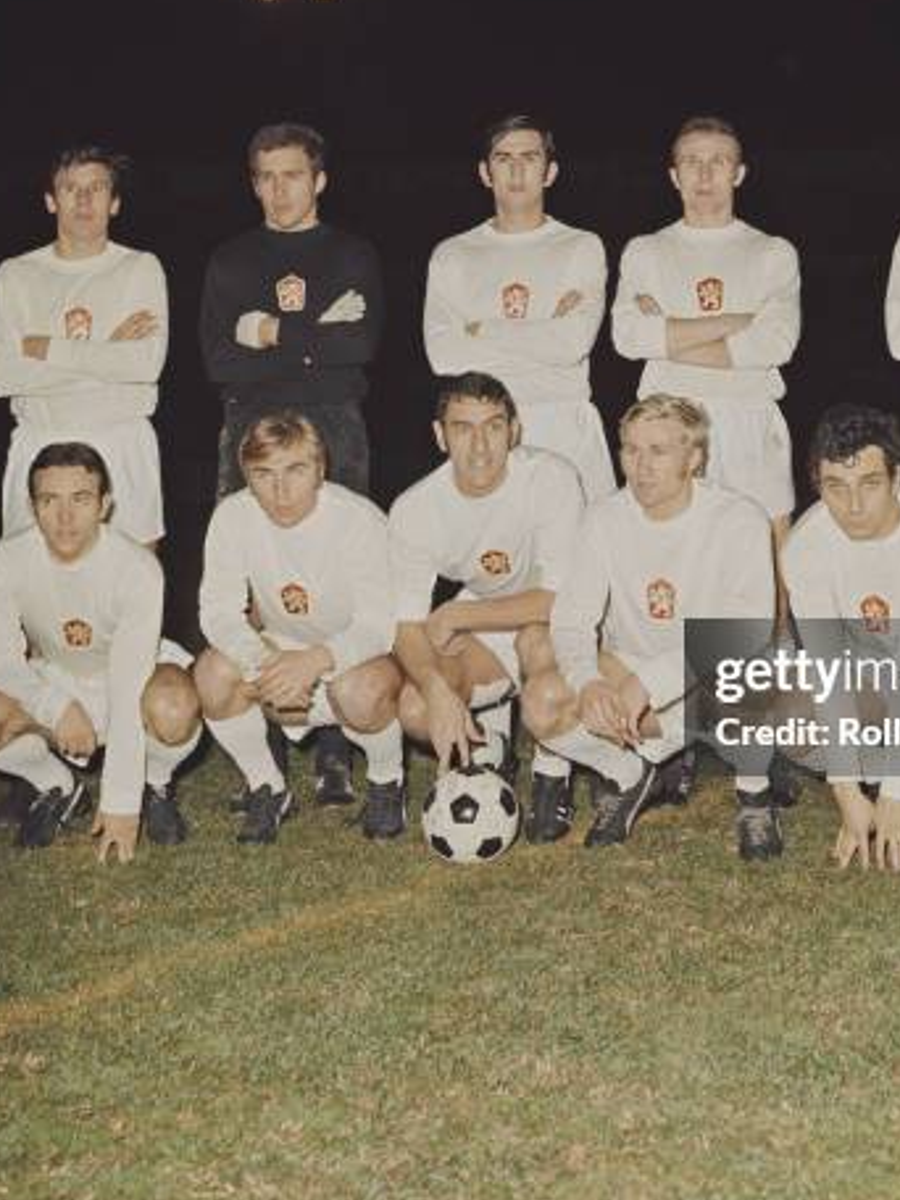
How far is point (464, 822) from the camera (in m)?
4.785
